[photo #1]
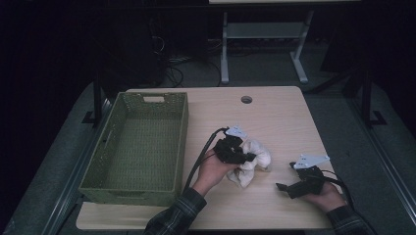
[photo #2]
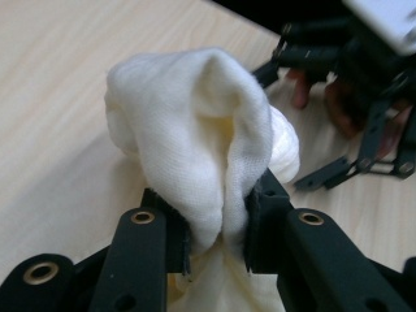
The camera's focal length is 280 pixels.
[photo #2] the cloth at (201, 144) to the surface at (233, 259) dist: 3.8 cm.
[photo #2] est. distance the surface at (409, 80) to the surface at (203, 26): 20.1 cm.
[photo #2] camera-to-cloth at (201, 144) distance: 7.9 cm.
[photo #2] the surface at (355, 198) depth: 24.0 cm.
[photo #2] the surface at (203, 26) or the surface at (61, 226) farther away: The surface at (203, 26).
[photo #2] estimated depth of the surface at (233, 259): 8.8 cm.
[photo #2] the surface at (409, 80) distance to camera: 18.6 cm.
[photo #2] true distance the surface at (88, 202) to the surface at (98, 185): 1.3 cm.
